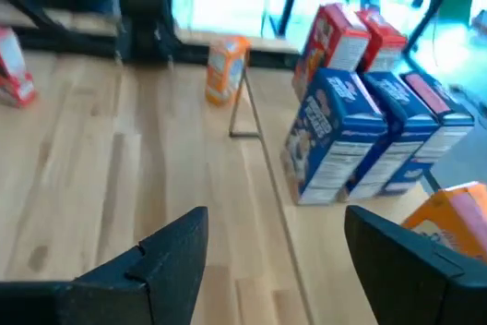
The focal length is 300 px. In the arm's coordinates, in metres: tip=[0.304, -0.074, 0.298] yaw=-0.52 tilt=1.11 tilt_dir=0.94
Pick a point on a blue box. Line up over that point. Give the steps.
Blue box: pixel (339, 126)
Where the gripper would land: below the image
Gap right in the image ≈ 0.070 m
Gap up in the image ≈ 0.121 m
Image right, in the arm's axes = (cos(yaw), sin(yaw)) = (cos(-0.52), sin(-0.52)) = (0.868, -0.497)
Image up, in the arm's axes = (-sin(yaw), cos(yaw)) = (0.497, 0.868)
Move = gap right × image right + gap up × image up = 0.070 × (0.868, -0.497) + 0.121 × (0.497, 0.868) = (0.121, 0.070) m
Goal = tip + move = (0.304, -0.074) + (0.121, 0.070) = (0.425, -0.004) m
Length of the move = √(0.121² + 0.070²) = 0.140 m
Lined up already (within 0.02 m)? 0.140 ≥ 0.02, so no
